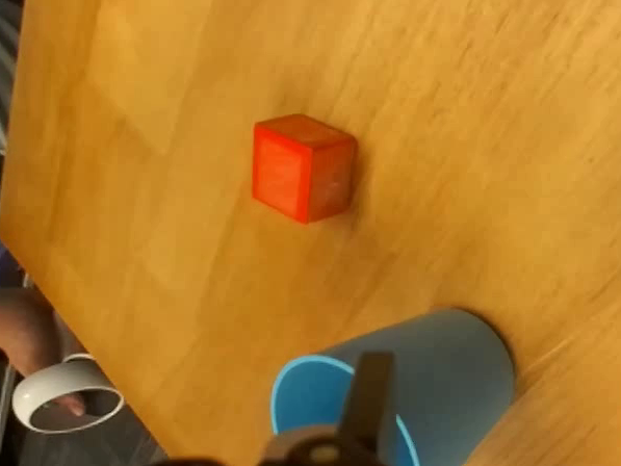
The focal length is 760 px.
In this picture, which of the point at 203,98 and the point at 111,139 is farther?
the point at 111,139

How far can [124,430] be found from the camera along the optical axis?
91.54 inches

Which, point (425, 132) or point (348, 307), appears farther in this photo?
point (348, 307)

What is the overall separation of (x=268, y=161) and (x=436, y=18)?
99 millimetres

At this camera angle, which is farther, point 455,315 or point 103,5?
point 103,5

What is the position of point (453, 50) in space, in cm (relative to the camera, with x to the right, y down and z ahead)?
(5.6, -7.1, 29.9)

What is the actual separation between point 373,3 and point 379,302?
0.136 m

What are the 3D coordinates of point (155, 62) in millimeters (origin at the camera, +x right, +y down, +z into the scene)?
(-80, -90, 441)

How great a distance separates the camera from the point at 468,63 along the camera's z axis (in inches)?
11.64

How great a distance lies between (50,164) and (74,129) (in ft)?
0.157

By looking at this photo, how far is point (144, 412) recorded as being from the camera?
574 millimetres

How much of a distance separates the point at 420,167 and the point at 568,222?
2.85 inches

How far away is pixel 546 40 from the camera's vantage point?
0.883 feet

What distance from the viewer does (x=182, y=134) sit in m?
0.443

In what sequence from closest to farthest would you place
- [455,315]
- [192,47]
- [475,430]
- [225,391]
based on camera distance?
[475,430], [455,315], [192,47], [225,391]

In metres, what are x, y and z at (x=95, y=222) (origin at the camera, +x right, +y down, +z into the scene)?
(-0.138, -0.006, 0.541)

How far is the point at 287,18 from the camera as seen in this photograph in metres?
0.360

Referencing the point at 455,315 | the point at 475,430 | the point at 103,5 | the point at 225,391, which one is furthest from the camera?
the point at 225,391

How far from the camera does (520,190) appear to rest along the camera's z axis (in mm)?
293

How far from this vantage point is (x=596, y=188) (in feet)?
0.882

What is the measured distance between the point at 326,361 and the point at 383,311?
96 millimetres

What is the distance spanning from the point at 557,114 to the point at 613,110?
0.072 feet

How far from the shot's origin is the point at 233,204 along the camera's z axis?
1.406ft
